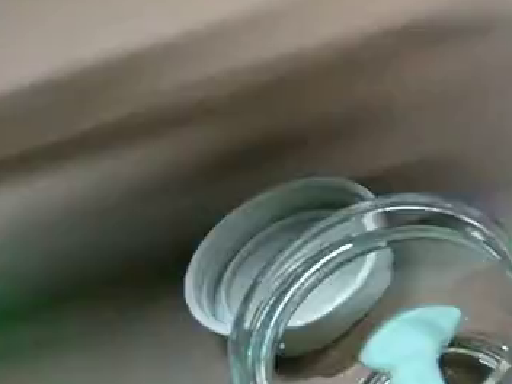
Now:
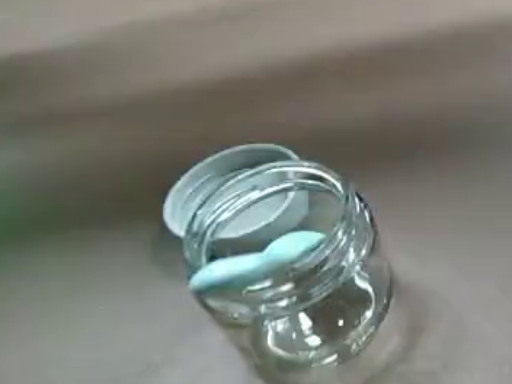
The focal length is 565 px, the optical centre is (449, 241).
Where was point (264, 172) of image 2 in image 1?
[328, 223]
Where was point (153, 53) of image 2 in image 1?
[139, 85]
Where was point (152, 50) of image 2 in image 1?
[137, 82]
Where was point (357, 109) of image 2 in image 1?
[421, 121]
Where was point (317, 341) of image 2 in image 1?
out of view
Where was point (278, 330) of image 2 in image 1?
out of view
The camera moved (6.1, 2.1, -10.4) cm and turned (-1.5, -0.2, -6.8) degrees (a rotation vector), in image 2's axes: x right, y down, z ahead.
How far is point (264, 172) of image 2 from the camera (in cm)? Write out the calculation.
In image 1: (328, 223)
Lens distortion: small
Corrected for the turn = (328, 223) rotated by (1.5, 0.2, 6.8) degrees = (334, 194)
Parallax in x = 334 − 264 = 70 px
Pixels from centre = 334 − 449 = -115 px
Depth = (focal length × move right − pixels from centre × move ahead) ÷ parallax = (565 × 6.1 − (-115) × (-10.4)) ÷ 70 = (3446.5 − 1196) ÷ 70 = 2250.5 ÷ 70 = 32.1 cm
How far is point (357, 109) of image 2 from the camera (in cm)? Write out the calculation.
In image 1: (421, 121)
Lens distortion: small
Corrected for the turn = (421, 121) rotated by (1.5, 0.2, 6.8) degrees = (438, 103)
Parallax in x = 438 − 357 = 81 px
Pixels from centre = 438 − 449 = -11 px
Depth = (focal length × move right − pixels from centre × move ahead) ÷ parallax = (565 × 6.1 − (-11) × (-10.4)) ÷ 81 = (3446.5 − 114.4) ÷ 81 = 3332.1 ÷ 81 = 41.1 cm
